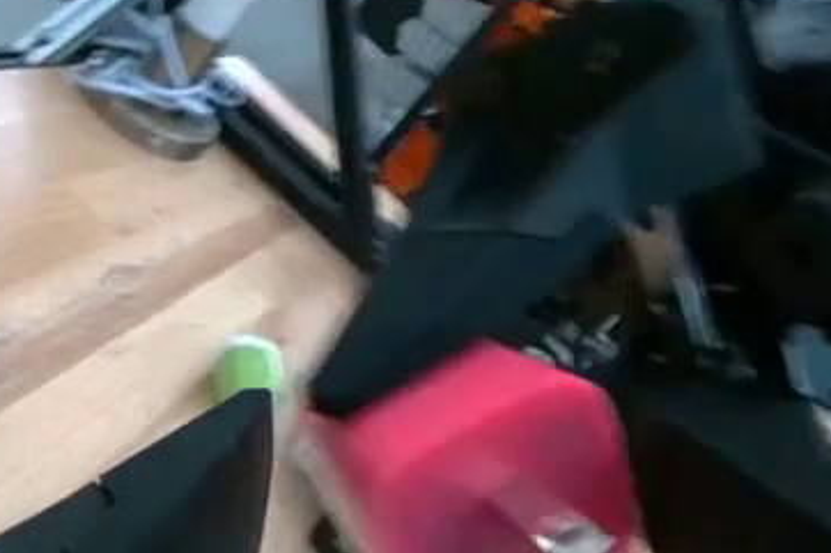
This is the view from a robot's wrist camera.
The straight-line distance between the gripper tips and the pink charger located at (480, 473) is 1.7 centimeters.
